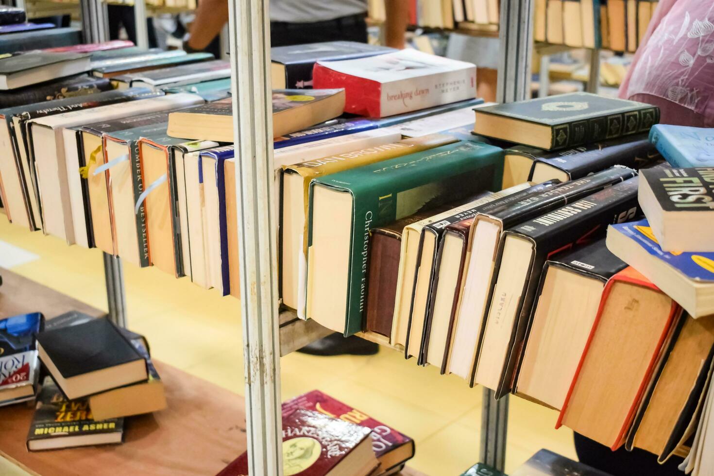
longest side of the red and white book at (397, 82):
0.20 metres.
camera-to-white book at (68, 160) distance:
1.29 metres.
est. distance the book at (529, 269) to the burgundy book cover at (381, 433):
0.58 metres.
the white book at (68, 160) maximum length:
0.22 metres.
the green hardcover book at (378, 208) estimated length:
0.22 metres.
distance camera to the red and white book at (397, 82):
1.32 metres.
